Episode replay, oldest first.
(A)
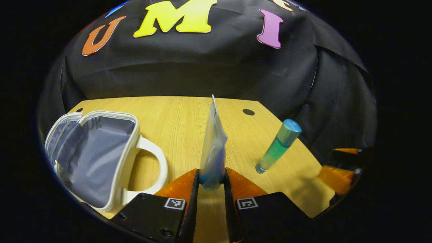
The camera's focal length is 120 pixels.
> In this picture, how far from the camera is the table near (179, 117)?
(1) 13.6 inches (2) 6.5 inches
1
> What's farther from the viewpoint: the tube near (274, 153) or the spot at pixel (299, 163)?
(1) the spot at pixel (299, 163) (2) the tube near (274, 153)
1
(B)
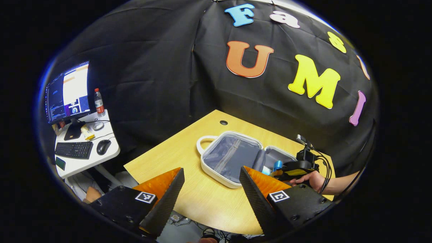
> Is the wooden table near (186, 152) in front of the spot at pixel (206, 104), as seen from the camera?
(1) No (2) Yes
2
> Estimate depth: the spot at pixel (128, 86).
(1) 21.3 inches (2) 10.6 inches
1
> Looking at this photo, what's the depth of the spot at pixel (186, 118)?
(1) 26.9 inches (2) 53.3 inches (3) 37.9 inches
3
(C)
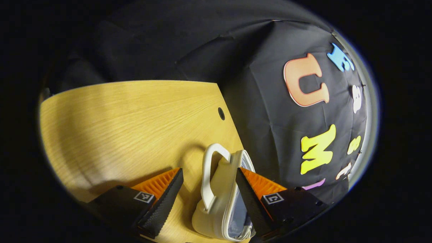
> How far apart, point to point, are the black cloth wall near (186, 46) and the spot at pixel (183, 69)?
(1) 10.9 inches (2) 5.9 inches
2
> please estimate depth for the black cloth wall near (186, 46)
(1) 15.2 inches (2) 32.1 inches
1
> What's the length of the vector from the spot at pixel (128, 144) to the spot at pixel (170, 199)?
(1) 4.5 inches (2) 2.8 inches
2
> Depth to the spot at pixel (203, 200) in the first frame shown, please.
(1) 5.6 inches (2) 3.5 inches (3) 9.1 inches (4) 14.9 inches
1
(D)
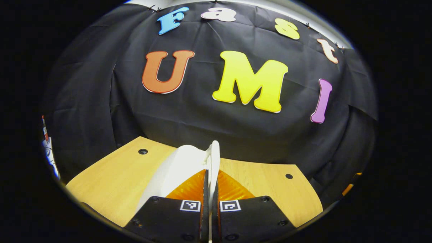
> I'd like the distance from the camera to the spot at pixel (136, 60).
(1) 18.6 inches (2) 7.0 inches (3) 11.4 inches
1
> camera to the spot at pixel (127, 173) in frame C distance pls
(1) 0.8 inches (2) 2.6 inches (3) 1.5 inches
2
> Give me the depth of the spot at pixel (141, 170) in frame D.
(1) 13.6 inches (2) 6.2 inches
1
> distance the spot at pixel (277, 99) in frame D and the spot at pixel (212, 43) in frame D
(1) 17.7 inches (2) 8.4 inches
1
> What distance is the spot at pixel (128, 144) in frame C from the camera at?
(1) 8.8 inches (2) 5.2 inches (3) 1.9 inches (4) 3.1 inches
4
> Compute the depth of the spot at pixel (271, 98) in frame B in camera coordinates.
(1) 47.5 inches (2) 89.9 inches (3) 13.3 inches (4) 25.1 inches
4
